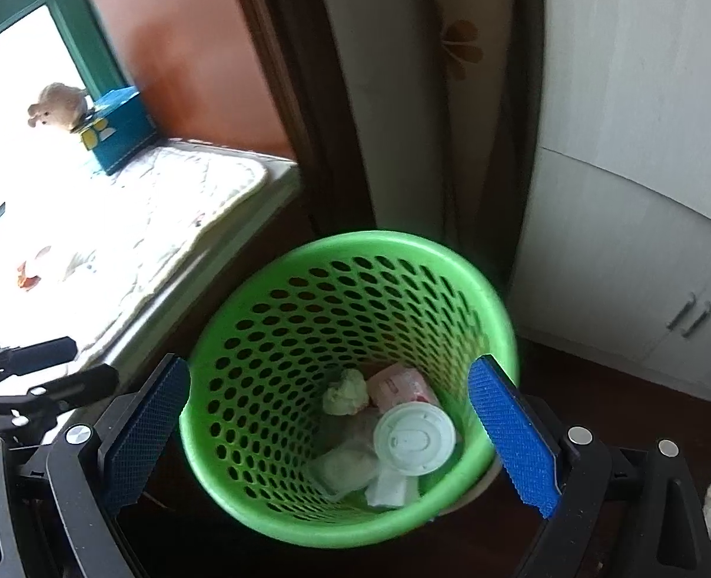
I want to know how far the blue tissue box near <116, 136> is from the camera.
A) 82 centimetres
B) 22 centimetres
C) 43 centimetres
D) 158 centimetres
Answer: C
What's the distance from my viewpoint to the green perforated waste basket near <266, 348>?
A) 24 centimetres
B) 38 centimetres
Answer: B
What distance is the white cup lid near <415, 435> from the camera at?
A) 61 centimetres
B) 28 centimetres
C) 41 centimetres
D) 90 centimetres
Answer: C
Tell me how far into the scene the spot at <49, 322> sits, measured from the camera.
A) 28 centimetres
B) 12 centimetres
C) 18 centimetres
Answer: A
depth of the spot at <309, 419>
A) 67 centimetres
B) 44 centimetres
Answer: B
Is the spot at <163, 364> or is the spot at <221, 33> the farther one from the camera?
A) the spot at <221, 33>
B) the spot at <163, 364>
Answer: A
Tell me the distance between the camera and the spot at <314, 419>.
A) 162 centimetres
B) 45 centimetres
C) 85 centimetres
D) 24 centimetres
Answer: B
